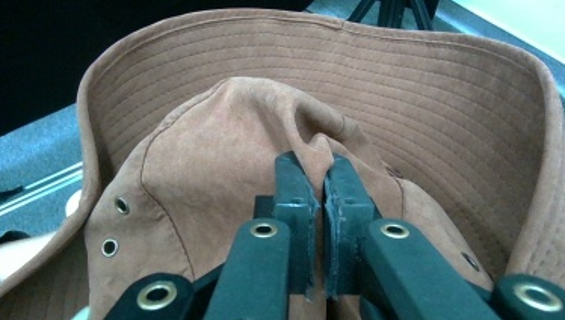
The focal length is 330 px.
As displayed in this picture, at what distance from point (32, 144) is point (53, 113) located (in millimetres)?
168

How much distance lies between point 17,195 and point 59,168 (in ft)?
0.546

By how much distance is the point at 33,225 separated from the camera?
114.3 centimetres

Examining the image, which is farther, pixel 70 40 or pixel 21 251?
pixel 70 40

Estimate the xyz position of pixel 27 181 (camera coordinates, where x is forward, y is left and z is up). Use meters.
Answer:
(1.266, 0.994, -0.086)

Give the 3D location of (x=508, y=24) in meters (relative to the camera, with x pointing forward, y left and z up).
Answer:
(1.377, -0.954, 0.572)

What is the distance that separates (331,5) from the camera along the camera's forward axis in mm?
1612

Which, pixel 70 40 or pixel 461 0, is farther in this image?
pixel 461 0

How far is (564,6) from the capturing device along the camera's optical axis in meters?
1.183

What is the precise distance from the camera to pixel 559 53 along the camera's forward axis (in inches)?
49.96

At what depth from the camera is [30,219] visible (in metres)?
1.158

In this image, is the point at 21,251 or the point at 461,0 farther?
the point at 461,0

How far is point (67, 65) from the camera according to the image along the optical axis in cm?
124.2

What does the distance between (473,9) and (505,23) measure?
0.155 metres

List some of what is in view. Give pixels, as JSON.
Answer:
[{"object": "hat", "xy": [188, 163]}]

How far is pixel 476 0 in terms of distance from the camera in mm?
1433

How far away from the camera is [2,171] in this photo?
131.2cm

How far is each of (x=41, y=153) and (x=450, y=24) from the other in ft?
6.288
